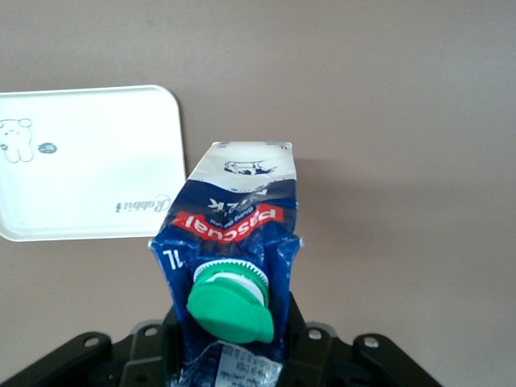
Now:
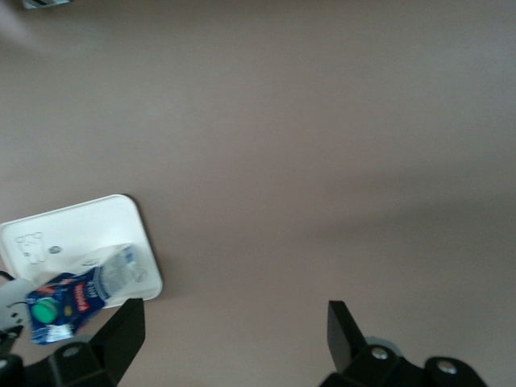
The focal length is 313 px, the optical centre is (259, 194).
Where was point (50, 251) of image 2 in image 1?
[41, 149]
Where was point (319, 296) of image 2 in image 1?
[378, 264]
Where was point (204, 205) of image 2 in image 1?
[270, 126]
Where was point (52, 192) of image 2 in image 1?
[59, 64]
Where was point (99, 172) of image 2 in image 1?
[136, 51]
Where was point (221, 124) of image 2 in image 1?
[320, 21]
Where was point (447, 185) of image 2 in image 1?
out of view
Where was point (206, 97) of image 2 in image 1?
out of view
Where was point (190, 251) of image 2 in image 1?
hidden
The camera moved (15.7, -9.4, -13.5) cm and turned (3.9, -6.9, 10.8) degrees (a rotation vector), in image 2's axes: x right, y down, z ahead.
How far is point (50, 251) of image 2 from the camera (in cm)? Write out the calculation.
Same point in image 1: (41, 149)
Lens distortion: small
With the camera's turn undone = (41, 149) rotated by (-3.9, 6.9, -10.8) degrees = (91, 208)
Parallax in y = 208 − 251 = -43 px
Pixels from centre = 208 − 194 = 14 px
Depth = (focal length × move down − pixels from centre × move ahead) / parallax = (313 × (-9.4) − 14 × (-13.5)) / (-43) = (-2942.2 − (-189)) / (-43) = -2753.2 / (-43) = 64.0 cm
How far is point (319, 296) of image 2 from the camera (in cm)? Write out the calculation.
Same point in image 1: (378, 264)
Lens distortion: small
With the camera's turn undone = (378, 264) rotated by (-3.9, 6.9, -10.8) degrees = (440, 262)
Parallax in x = 440 − 319 = 121 px
Pixels from centre = 440 − 259 = 181 px
Depth = (focal length × move right − pixels from centre × move ahead) / parallax = (313 × 15.7 − 181 × (-13.5)) / 121 = (4914.1 − (-2443.5)) / 121 = 7357.6 / 121 = 60.8 cm
